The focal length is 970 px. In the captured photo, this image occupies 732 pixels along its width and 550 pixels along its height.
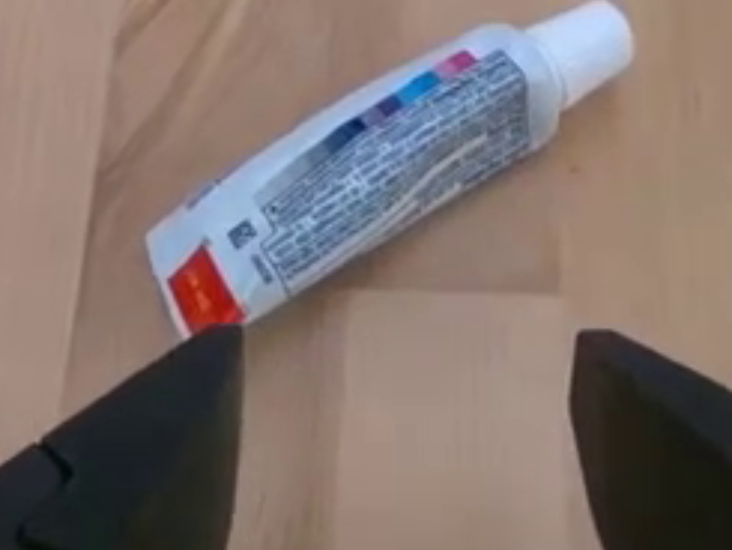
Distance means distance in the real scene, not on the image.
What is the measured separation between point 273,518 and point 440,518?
29 millimetres

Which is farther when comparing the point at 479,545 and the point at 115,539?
the point at 479,545

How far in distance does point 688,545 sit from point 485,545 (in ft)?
0.304

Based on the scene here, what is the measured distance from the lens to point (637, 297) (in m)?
0.185

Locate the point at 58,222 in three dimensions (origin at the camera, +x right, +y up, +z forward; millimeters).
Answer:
(-62, 11, 192)

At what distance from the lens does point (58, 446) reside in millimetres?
74

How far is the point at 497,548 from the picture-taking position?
0.172m

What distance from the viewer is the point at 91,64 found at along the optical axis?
20.3cm

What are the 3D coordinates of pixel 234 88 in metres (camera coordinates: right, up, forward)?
(-0.028, 0.039, 0.200)

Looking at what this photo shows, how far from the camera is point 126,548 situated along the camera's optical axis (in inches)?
2.54

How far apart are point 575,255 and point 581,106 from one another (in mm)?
32

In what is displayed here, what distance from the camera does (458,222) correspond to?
0.623 feet

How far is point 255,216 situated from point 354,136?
23 mm

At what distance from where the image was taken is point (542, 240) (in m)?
0.189

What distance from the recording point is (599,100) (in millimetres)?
198

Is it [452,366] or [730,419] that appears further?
[452,366]

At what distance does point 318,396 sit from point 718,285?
0.256 feet

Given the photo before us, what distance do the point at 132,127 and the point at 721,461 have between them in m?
0.150

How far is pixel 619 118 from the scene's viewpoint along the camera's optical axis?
0.644ft

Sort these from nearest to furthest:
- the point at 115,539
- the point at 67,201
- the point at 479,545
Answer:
the point at 115,539 → the point at 479,545 → the point at 67,201

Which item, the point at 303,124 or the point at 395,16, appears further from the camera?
the point at 395,16

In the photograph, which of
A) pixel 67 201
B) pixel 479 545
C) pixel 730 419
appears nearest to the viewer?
pixel 730 419

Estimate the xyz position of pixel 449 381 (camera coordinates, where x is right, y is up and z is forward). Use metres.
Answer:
(0.015, -0.019, 0.181)
